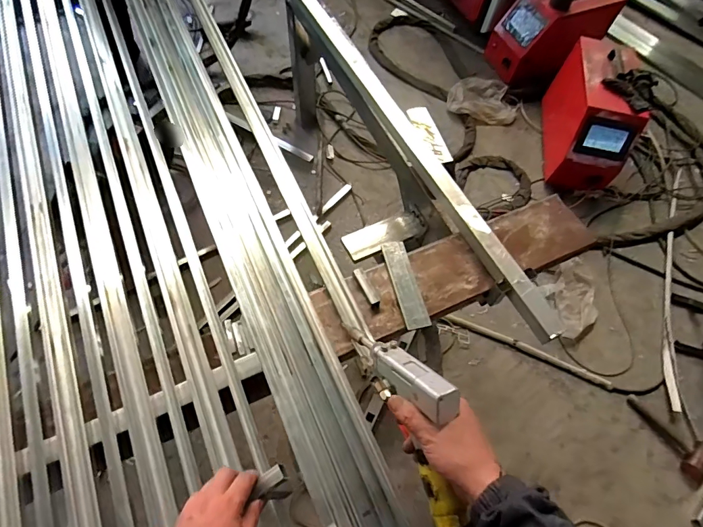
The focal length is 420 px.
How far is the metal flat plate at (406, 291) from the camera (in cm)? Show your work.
Edges: (391, 241), (420, 328)
Real size ~ 18.9 cm
Size in pixels = sqrt((420 - 391)**2 + (328 - 241)**2) = 92 px
Distance from the camera = focal length * real size / size in pixels = 420 * 18.9 / 92 = 86.3 cm
